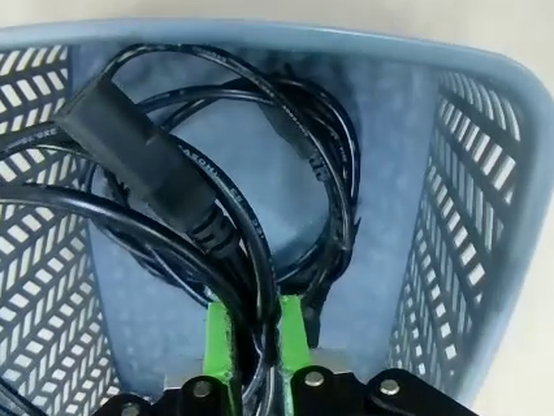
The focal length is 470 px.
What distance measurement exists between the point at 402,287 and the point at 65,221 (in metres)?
0.206

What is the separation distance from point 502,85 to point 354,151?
5.24 inches

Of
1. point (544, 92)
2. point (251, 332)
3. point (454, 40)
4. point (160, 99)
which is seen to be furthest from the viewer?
point (160, 99)

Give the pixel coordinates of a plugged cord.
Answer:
(129, 144)

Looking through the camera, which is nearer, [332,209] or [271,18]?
[271,18]

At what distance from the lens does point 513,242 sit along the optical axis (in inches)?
4.75

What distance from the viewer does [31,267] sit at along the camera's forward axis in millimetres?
235

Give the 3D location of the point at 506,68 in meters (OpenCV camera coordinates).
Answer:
(0.053, -0.033, 0.098)

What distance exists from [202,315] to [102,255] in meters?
0.079

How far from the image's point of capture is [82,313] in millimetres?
293

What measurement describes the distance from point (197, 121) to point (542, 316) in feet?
0.819

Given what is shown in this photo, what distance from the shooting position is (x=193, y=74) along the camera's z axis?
0.239 metres

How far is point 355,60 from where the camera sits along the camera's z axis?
0.223 metres

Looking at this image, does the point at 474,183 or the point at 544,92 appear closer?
the point at 544,92

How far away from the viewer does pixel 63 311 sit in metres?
0.271

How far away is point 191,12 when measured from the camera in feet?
0.743

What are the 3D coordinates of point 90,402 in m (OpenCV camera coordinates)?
(-0.139, 0.145, 0.312)

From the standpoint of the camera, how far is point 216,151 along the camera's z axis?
257mm
